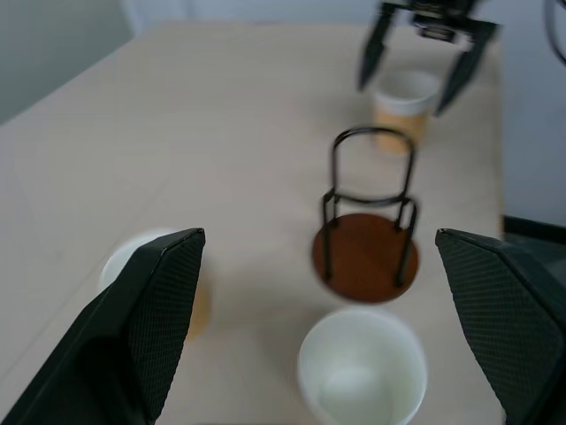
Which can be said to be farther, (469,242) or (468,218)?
(468,218)

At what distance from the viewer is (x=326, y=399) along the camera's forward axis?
266 millimetres

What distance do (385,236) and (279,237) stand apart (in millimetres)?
109

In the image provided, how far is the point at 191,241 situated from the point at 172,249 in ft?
0.043

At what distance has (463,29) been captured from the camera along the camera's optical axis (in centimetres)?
29.5

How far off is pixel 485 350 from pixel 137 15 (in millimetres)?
1187

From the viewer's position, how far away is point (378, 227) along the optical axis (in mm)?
360

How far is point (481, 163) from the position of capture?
40.3cm

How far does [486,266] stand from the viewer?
0.257 feet

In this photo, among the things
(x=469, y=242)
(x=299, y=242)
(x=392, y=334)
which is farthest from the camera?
(x=299, y=242)

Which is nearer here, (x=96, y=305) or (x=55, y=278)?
(x=96, y=305)

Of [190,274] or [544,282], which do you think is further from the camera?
[190,274]

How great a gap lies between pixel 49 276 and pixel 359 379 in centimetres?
34.3

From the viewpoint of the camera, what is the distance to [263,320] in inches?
12.37

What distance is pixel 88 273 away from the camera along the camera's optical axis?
37.8cm

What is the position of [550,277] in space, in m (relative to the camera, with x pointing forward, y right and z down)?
(0.067, 0.053, 0.013)

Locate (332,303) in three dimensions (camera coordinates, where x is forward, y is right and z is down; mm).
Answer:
(317, 46, 81)

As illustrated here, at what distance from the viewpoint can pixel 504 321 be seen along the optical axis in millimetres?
72

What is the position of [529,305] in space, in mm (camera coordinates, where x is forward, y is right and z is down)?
(65, 46, 17)

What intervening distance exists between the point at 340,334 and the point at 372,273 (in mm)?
103

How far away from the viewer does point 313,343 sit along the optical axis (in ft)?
0.747

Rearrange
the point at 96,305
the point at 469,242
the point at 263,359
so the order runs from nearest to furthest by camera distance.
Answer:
1. the point at 96,305
2. the point at 469,242
3. the point at 263,359

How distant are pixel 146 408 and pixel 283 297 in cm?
26.5
